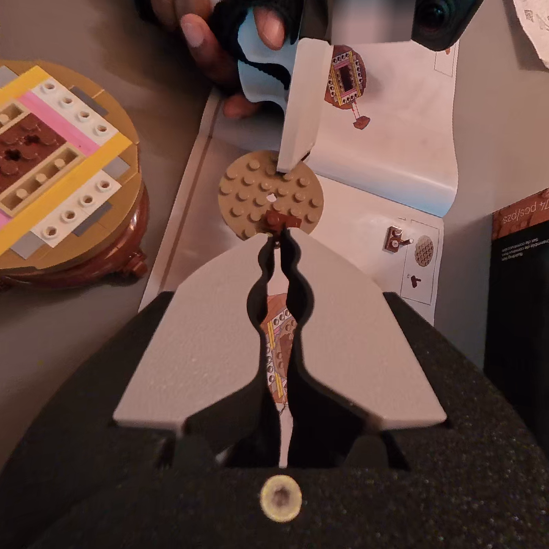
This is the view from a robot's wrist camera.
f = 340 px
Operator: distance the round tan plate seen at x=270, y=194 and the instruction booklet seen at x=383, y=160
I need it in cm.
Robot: 11.2
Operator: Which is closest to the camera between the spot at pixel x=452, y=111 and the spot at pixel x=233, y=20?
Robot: spot at pixel x=233, y=20
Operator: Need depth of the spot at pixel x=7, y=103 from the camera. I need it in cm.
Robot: 12.2
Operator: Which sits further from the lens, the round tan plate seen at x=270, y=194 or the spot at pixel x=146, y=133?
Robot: spot at pixel x=146, y=133
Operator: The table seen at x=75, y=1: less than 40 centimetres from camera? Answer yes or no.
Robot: yes
